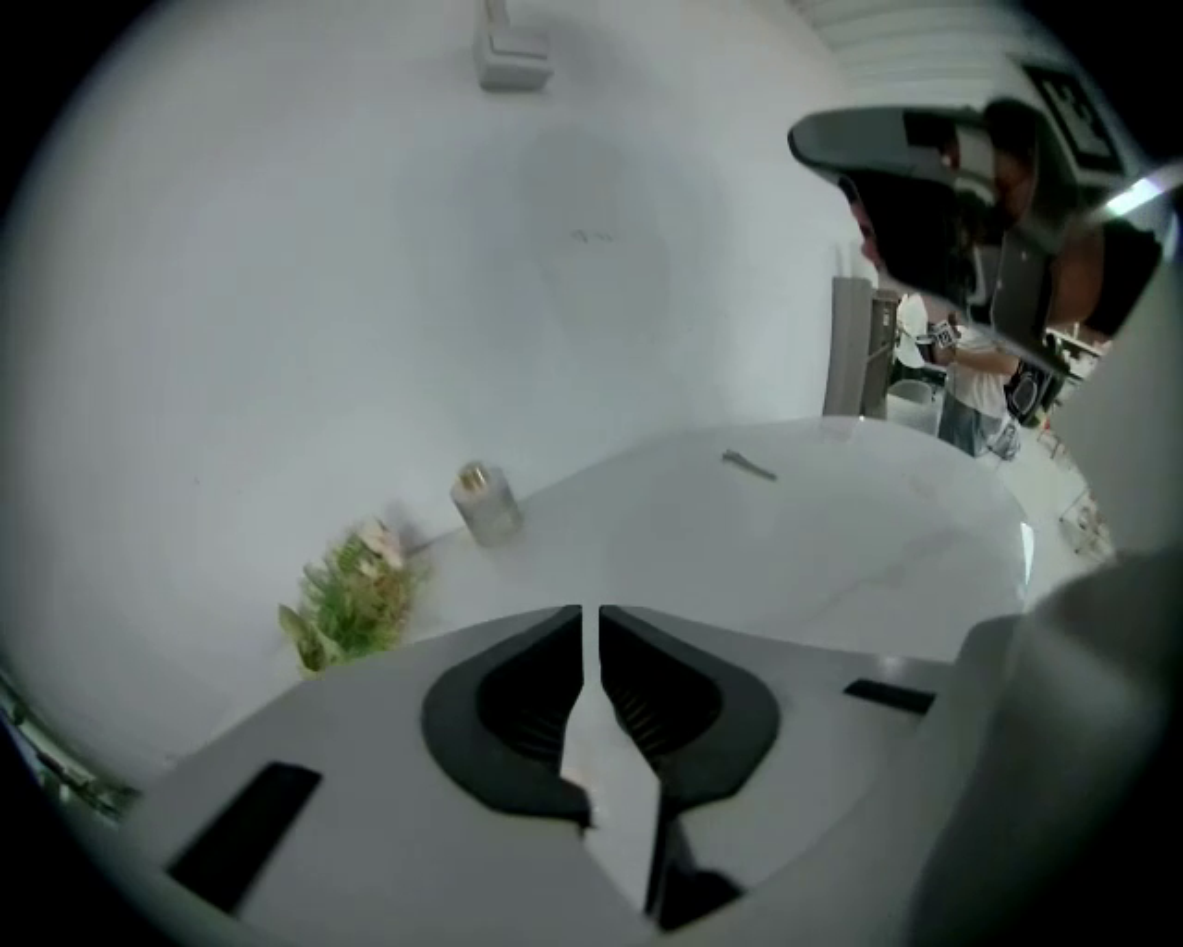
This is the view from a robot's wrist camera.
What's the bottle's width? 63 millimetres
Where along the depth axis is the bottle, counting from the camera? 293 millimetres
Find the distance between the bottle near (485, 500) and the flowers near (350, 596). 165 millimetres
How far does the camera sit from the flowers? 194 millimetres
